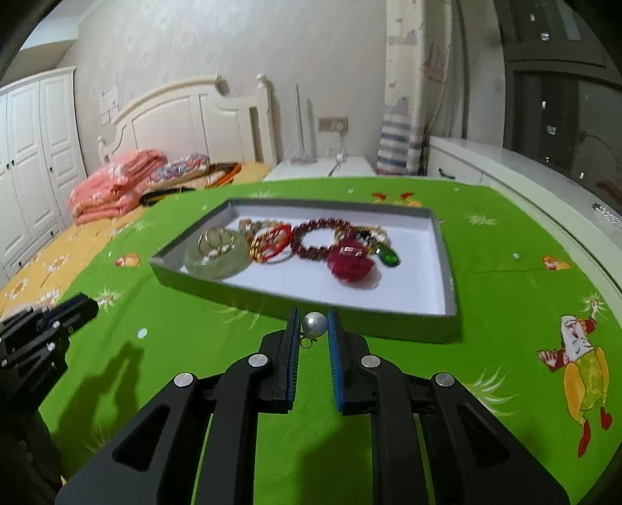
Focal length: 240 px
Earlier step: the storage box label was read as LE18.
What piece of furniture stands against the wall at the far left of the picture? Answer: A white wardrobe
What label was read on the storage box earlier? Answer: LE18
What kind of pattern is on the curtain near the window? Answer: Blue-grey stripes and printed shapes
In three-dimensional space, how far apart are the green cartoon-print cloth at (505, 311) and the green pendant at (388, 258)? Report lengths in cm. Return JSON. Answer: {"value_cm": 13.2}
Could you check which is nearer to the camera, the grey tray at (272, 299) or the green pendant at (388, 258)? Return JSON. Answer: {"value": "grey tray"}
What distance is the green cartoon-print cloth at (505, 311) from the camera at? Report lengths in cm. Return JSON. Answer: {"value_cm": 16.5}
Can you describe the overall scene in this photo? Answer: A black two-fingered gripper is over a bright green printed cloth, with a small silvery ball between its fingertips. Ahead of it is a shallow grey box with a white inside, holding bracelets and other trinkets. The setting is a bedroom with a white headboard, folded bedding, a wardrobe and a curtained window.
